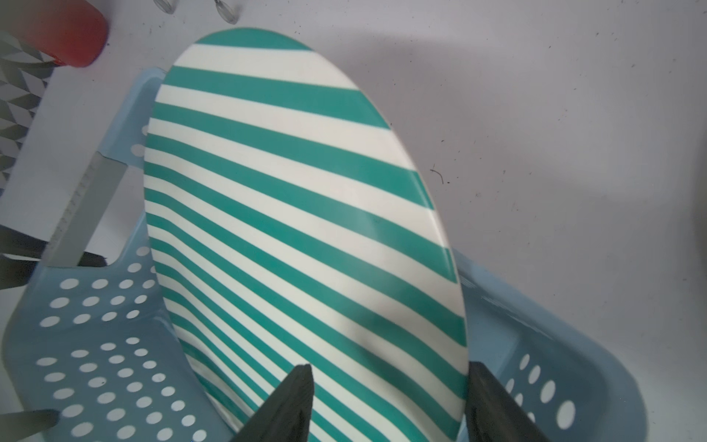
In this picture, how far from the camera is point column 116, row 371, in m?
Approximately 0.200 m.

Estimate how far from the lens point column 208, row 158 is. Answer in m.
About 0.125 m from the camera.

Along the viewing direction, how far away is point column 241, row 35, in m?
0.097 m.

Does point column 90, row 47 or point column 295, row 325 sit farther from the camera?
That's point column 90, row 47.

